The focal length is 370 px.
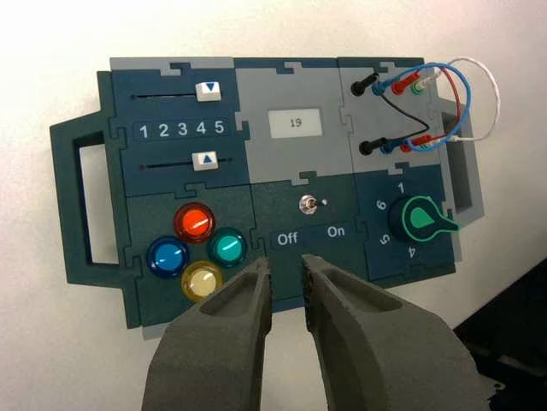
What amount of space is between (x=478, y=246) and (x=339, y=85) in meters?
0.31

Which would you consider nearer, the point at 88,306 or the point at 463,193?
the point at 88,306

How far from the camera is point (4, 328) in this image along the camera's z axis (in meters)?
0.33

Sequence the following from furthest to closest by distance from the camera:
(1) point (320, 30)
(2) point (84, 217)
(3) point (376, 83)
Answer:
1. (1) point (320, 30)
2. (3) point (376, 83)
3. (2) point (84, 217)

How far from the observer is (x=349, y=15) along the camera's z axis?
1.514 feet

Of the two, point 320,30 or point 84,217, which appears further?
point 320,30

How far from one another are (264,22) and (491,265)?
429mm

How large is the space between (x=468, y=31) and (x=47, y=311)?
0.62m

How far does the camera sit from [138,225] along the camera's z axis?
0.28m

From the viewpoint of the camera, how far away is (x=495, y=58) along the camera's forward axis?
1.749ft

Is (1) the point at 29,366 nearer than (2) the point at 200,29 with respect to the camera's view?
Yes

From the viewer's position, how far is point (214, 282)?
292 millimetres

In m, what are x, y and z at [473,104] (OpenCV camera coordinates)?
(0.274, -0.138, 0.514)

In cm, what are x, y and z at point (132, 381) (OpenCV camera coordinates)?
(-13.9, 17.3, 35.6)

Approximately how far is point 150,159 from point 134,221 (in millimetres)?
50

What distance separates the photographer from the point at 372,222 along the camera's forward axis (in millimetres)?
350

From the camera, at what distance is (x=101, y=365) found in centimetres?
34.8

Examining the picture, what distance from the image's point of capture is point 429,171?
37.4cm

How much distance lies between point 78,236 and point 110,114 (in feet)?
0.32

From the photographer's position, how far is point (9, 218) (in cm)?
33.2

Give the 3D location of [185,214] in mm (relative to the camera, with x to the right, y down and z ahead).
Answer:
(-69, 7, 288)

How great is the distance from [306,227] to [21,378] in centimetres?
29.3

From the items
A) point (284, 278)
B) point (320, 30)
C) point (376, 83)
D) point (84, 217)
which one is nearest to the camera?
point (84, 217)
